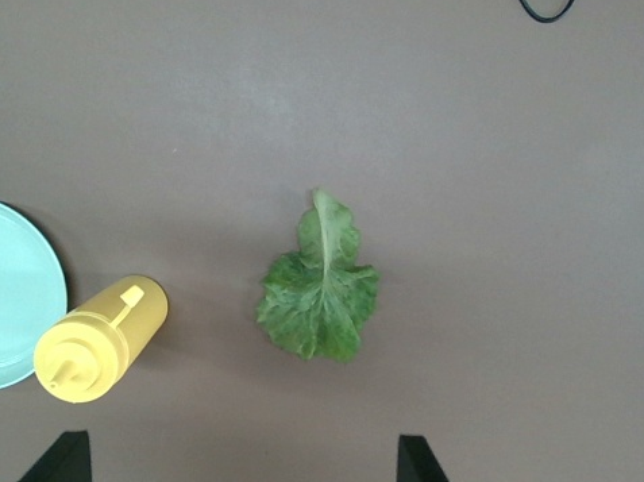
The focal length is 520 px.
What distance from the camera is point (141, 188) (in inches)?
19.85

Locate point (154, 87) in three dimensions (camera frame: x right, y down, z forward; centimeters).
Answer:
(-16.0, -14.7, 49.2)

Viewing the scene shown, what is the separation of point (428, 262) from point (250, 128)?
222 mm

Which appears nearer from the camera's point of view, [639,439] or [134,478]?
[134,478]

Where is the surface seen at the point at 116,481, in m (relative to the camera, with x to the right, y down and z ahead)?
(-0.224, 0.263, 0.545)

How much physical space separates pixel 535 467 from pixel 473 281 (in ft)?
0.736

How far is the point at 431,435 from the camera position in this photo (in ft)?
1.850

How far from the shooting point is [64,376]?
35.0 centimetres

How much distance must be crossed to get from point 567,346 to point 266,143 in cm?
37.6

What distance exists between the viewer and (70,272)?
0.510 metres

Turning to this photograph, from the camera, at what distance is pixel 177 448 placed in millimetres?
545

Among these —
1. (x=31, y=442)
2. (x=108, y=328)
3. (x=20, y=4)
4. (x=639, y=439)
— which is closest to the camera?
(x=108, y=328)

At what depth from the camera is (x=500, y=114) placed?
52.1 cm

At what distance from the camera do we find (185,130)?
50.0 cm

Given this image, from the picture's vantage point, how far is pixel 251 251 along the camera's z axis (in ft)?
1.712

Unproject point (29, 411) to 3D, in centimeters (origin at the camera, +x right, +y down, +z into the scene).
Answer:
(-31.2, 18.1, 52.7)

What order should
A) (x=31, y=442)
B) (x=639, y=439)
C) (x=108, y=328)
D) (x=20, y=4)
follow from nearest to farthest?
1. (x=108, y=328)
2. (x=20, y=4)
3. (x=31, y=442)
4. (x=639, y=439)

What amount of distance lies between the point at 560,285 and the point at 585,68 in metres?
0.213

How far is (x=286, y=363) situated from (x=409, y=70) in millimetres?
315

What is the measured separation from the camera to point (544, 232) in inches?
21.30

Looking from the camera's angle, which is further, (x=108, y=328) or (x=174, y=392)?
(x=174, y=392)

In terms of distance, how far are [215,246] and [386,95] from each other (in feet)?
0.729
